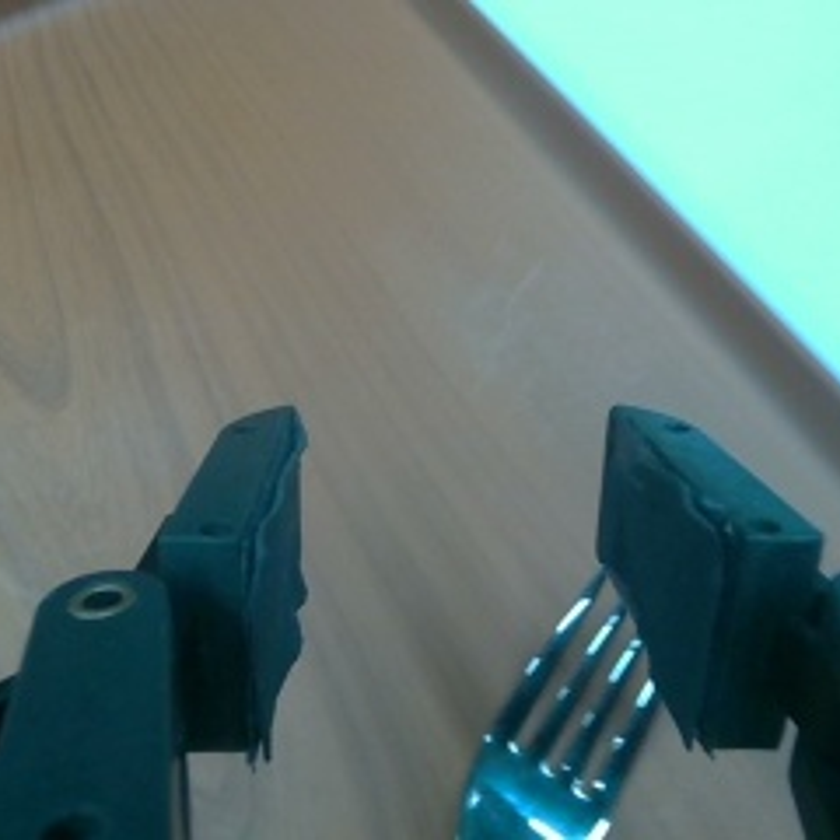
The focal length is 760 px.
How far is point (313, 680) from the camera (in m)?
0.150
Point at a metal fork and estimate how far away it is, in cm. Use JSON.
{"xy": [540, 796], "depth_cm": 13.8}
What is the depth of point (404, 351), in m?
0.182
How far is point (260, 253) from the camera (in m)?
0.198
